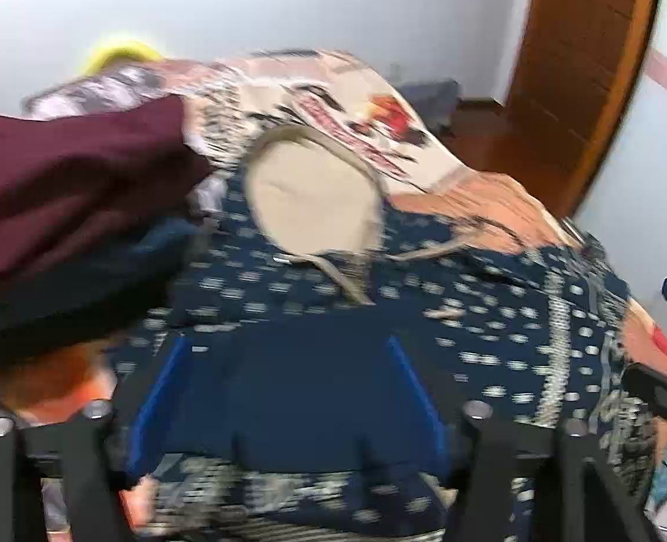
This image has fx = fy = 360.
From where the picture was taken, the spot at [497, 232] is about 0.395 m away.
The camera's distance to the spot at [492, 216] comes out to 0.416 m.
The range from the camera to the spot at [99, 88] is 0.473 m.
